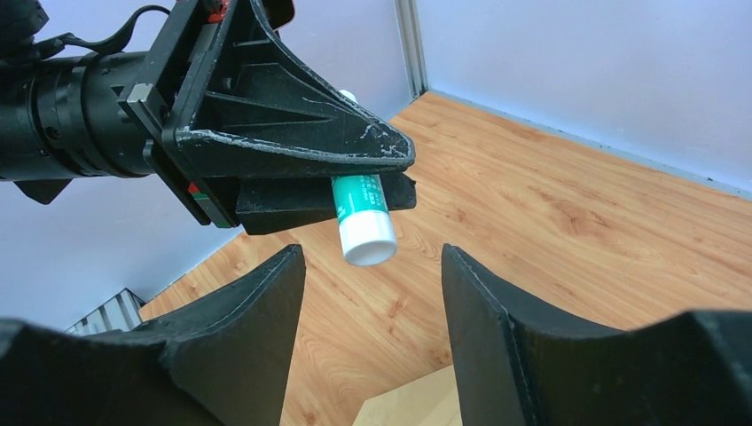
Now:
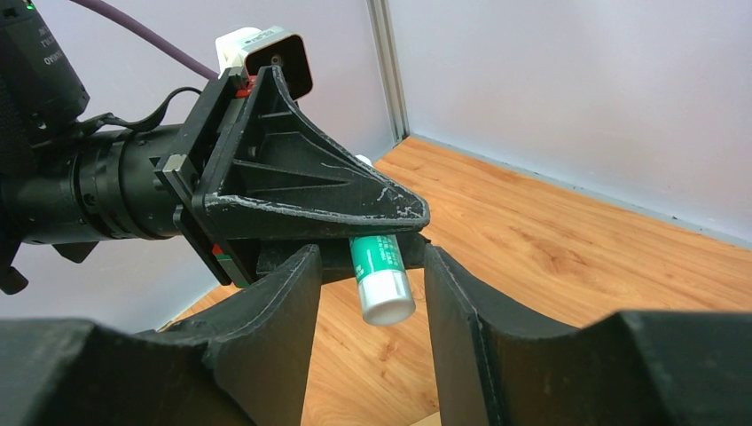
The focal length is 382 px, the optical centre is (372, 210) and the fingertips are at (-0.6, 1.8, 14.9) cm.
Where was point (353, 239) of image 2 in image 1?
[335, 178]
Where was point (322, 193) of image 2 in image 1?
[302, 129]
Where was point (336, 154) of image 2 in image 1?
[318, 88]
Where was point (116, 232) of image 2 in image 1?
[86, 170]
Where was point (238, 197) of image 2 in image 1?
[212, 132]
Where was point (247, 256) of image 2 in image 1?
[226, 195]
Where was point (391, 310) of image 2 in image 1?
[374, 251]
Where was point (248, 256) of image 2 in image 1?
[227, 196]
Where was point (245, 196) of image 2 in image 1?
[219, 131]
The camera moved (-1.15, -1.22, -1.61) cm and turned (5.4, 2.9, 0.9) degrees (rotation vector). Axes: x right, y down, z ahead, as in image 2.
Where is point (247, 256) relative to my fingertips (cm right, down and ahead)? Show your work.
Match in image 1: (226, 195)
Lens distortion: small
Without the rotation = (226, 195) rotated by (-5.4, -2.9, -0.9) degrees = (203, 234)
Disparity in x = 203 - 247 = -44 px
Pixels from centre = 203 - 372 = -169 px
Depth = (focal length * move right - pixels from centre * move ahead) / disparity = (382 * (-1.15) - (-169) * (-1.61)) / (-44) = (-439.3 - 272.09) / (-44) = -711.39 / (-44) = 16.2 cm
Right of the camera = (x - centre x) * depth / focal length = (247 - 372) * 16.2 / 382 = -5.3 cm
Down from the camera = (y - centre y) * depth / focal length = (256 - 210) * 16.2 / 382 = 2.0 cm
Offset = (right, down, depth) - fingertips = (-5.3, 2.0, 16.2) - (-0.6, 1.8, 14.9) = (-4.7, 0.2, 1.3) cm
Between the fingers? maybe
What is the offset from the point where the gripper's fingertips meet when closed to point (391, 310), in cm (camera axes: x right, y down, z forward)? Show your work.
Match in image 1: (374, 251)
Lens distortion: small
Without the rotation = (374, 251) rotated by (-5.4, -2.9, -0.9) degrees = (355, 288)
Disparity in x = 355 - 391 = -36 px
Pixels from centre = 355 - 372 = -17 px
Depth = (focal length * move right - pixels from centre * move ahead) / disparity = (382 * (-1.15) - (-17) * (-1.61)) / (-36) = (-439.3 - 27.37) / (-36) = -466.67 / (-36) = 13.0 cm
Right of the camera = (x - centre x) * depth / focal length = (391 - 372) * 13.0 / 382 = 0.6 cm
Down from the camera = (y - centre y) * depth / focal length = (310 - 210) * 13.0 / 382 = 3.4 cm
Offset = (right, down, depth) - fingertips = (0.6, 3.4, 13.0) - (-0.6, 1.8, 14.9) = (1.2, 1.6, -1.9) cm
Between the fingers? yes
